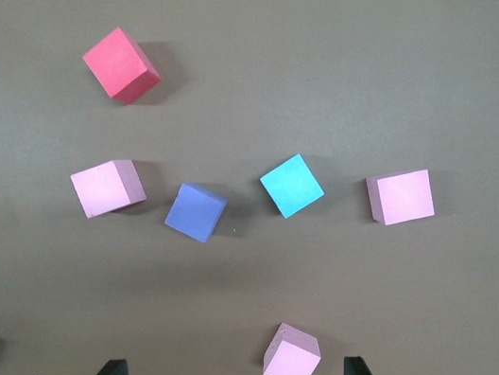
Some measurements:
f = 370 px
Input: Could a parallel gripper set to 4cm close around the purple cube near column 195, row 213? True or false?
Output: False.
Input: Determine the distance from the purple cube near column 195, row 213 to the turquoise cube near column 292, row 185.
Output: 129mm.
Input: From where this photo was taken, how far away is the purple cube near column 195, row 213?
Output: 470mm.
